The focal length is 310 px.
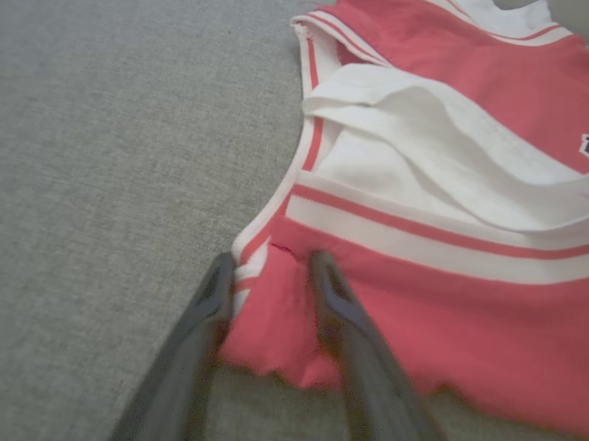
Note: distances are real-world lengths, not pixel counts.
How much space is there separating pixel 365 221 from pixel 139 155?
0.274 feet

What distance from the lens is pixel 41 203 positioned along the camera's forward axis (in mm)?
93

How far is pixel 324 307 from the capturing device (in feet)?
0.271

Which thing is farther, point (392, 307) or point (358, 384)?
point (392, 307)

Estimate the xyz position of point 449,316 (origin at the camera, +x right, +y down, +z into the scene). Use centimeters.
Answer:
(5.2, 3.2, 10.5)

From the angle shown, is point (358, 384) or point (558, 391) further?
point (558, 391)

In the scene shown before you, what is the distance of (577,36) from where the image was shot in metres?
0.209

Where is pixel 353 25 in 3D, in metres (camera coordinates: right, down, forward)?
(0.032, -0.105, 0.171)

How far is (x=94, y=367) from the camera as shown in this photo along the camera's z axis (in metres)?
0.077

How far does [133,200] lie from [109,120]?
0.038 m

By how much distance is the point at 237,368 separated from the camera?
0.281 feet

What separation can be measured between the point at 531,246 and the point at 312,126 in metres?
0.092

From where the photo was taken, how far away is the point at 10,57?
4.77 inches

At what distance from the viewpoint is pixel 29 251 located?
8.5cm

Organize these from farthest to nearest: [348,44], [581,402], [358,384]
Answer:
1. [348,44]
2. [581,402]
3. [358,384]

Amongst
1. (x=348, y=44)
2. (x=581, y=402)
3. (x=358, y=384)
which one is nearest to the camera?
(x=358, y=384)

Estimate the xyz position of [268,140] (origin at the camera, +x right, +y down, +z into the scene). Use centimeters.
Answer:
(-1.0, -3.2, 12.4)

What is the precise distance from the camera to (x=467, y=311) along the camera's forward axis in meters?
0.106

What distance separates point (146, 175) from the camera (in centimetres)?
10.5

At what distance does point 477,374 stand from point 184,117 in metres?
0.136

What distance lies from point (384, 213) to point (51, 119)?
0.416 ft

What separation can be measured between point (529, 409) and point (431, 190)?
7.6 centimetres

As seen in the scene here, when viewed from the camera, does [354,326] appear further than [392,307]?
No
